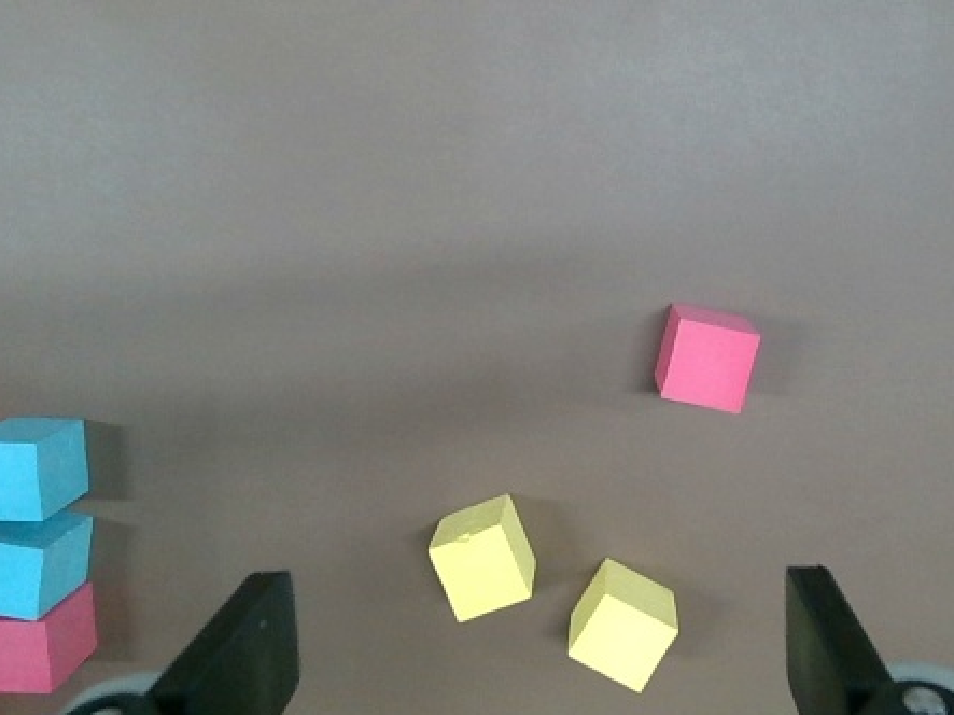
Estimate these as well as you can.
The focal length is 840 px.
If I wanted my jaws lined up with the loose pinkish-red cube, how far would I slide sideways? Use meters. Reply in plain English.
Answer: About 0.093 m right, I think.
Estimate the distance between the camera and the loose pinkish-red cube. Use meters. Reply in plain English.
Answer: Approximately 0.590 m.
